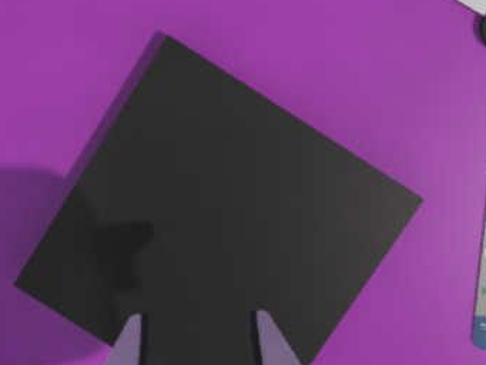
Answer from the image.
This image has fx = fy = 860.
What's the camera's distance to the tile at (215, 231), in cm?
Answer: 22.6 cm
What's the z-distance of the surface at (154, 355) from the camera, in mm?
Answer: 230 mm
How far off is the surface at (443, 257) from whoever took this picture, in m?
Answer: 0.232 m
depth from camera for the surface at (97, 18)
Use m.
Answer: 0.224 m
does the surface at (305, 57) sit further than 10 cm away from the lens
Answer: yes
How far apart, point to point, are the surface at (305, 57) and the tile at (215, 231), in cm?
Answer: 5.1 cm
